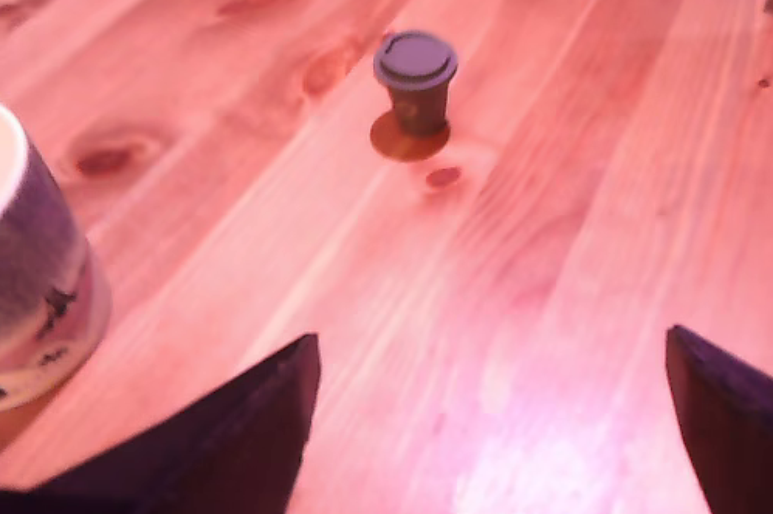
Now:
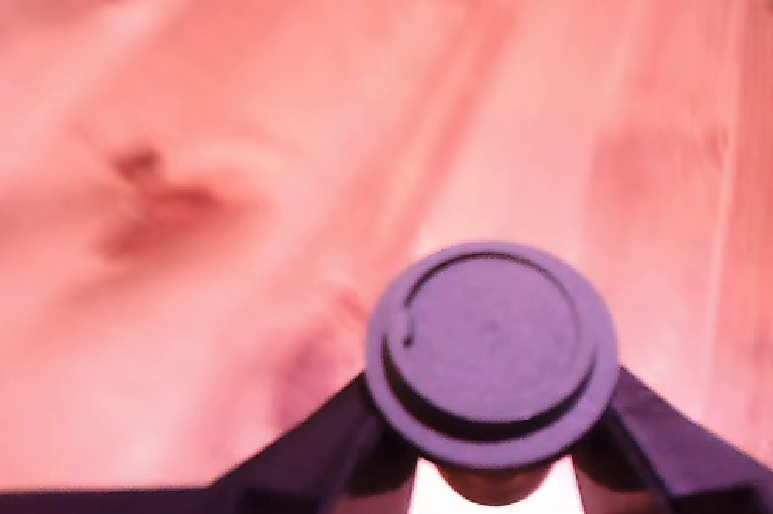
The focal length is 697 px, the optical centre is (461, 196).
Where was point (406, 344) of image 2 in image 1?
moved
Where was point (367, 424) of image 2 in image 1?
on the gripper
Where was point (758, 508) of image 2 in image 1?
on the gripper
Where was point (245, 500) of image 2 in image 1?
on the gripper
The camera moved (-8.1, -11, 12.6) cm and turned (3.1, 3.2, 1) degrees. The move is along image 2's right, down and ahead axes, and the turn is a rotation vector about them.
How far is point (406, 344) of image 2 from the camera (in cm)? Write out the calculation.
Match in image 1: it moved, so can't triangulate
Depth ≈ 9.8 cm
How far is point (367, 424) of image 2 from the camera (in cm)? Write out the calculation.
Match in image 1: it moves with the camera, so can't triangulate
Depth ≈ 9.2 cm
